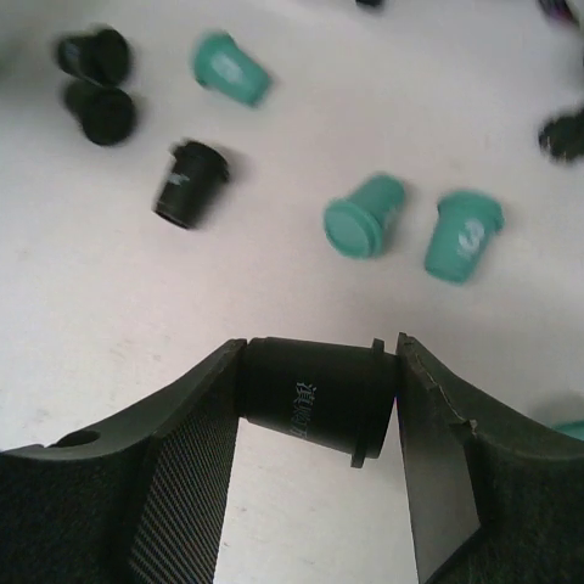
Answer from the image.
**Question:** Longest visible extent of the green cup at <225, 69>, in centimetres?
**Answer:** close to 5.0 cm

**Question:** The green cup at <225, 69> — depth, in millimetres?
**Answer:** Close to 293 mm.

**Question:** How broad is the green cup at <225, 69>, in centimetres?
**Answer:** Something like 2.9 cm.

